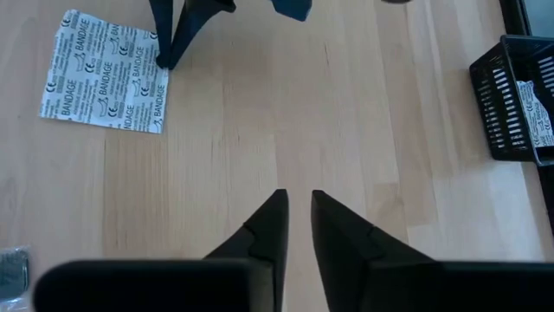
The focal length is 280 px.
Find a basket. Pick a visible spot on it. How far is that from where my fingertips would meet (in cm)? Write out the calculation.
Where the fingertips would meet: at (302, 202), depth ~ 10.9 cm
Basket: at (518, 57), depth ~ 37.0 cm
Forward = object depth - fingertip depth = 37.0 - 10.9 = 26.1 cm
Right of the fingertips ~ 31.2 cm
Down from the fingertips ~ -14.7 cm
Straight-line distance = sqrt(forward**2 + right**2 + down**2) = sqrt(26.1**2 + 31.2**2 + (-14.7)**2) = 43.3 cm
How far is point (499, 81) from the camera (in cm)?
32.2
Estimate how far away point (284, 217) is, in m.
0.081
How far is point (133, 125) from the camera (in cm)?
21.9
